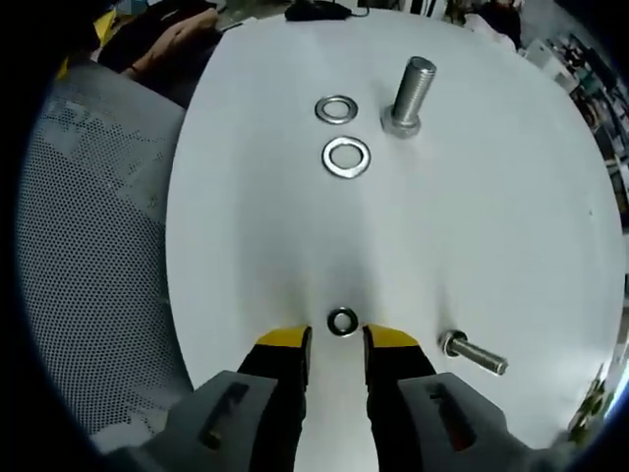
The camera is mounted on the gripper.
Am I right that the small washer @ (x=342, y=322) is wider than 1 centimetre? Yep
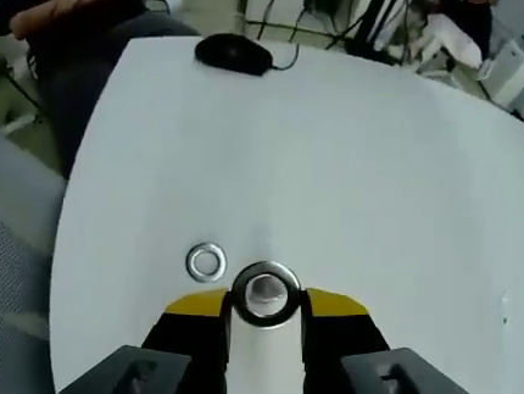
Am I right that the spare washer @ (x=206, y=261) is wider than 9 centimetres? Nope
